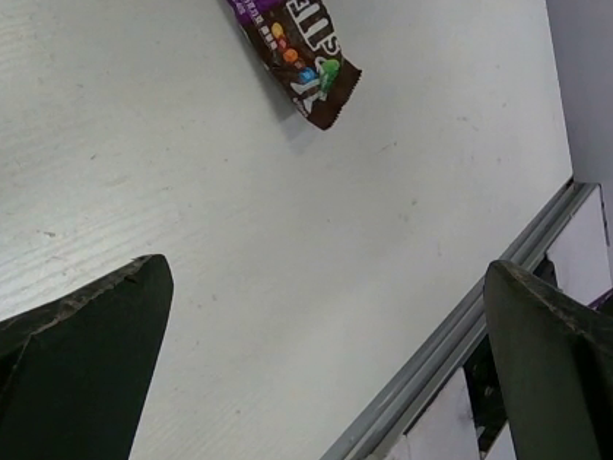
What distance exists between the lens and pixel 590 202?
70.3cm

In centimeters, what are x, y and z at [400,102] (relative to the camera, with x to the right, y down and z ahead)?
(6.9, -9.3, 41.1)

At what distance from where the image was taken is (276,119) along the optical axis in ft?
1.07

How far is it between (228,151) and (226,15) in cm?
7.1

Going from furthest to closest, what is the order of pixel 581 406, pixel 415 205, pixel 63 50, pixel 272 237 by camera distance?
1. pixel 415 205
2. pixel 272 237
3. pixel 63 50
4. pixel 581 406

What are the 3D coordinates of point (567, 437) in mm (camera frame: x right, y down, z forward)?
(43, 34, 92)

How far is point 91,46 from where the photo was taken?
24.7 centimetres

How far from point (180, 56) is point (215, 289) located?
0.385 ft

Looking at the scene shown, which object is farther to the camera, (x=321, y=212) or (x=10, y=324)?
(x=321, y=212)

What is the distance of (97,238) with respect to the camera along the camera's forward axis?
253 mm

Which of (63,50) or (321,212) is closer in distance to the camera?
(63,50)

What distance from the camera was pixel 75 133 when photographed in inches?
9.61

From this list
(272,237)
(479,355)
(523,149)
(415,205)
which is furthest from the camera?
(523,149)

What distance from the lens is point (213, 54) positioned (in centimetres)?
29.2

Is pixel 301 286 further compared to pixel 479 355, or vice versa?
pixel 479 355

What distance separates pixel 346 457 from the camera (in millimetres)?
380

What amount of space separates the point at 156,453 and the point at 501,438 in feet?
1.25

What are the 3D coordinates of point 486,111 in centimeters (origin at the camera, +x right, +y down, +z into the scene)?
(16.4, -10.8, 50.9)

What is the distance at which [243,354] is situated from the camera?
1.028 feet

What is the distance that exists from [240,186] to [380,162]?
0.12 m

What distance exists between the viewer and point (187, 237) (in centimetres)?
28.6

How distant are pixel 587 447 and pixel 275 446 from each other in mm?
271

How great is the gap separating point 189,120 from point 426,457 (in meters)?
0.32
